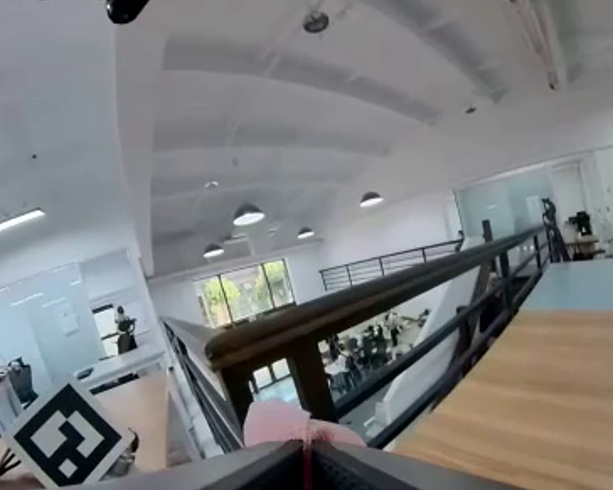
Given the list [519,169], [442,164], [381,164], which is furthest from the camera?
[381,164]

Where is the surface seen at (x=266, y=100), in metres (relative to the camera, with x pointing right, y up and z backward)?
(-0.599, 2.272, -3.896)

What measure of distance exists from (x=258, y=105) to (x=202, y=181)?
219.7 cm

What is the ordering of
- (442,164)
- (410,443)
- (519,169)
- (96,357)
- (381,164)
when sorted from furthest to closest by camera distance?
(381,164) > (442,164) > (519,169) > (96,357) > (410,443)

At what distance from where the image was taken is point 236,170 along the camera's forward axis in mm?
5545

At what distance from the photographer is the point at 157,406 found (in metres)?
0.753

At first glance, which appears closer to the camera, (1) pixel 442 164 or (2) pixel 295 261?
(1) pixel 442 164

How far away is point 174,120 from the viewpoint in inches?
140.67

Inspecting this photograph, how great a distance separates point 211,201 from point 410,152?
195.38 inches

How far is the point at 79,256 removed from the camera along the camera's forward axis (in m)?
3.756

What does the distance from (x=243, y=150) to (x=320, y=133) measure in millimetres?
1589

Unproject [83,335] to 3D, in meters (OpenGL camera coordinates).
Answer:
(-3.858, -1.312, -3.347)

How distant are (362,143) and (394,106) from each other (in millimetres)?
1393

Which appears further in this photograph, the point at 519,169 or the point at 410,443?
the point at 519,169

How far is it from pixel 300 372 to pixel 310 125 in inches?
203.18

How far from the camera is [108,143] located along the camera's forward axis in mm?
3303

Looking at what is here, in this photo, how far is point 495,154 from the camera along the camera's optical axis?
15.558 feet

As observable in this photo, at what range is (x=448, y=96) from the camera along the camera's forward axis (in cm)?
457.0

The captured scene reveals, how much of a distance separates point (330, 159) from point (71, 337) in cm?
656.3

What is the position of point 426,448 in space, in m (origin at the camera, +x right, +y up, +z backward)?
(0.204, -0.322, -0.305)

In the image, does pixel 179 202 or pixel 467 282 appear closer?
pixel 467 282

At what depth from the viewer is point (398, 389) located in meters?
2.676

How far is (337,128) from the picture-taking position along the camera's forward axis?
5.263 meters
